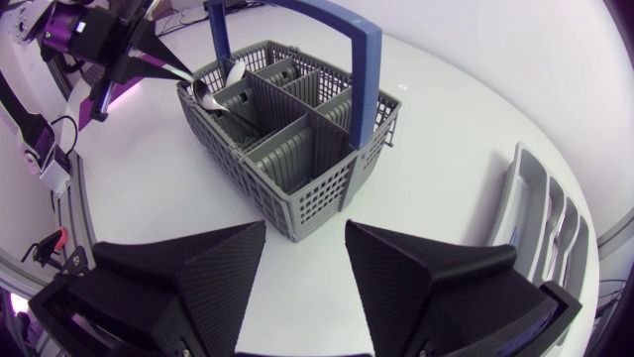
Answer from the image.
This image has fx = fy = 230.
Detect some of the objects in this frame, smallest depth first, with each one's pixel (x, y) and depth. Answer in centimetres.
1. gray plastic cutlery basket: [284, 139]; 19.8 cm
2. metal spoon: [202, 94]; 20.6 cm

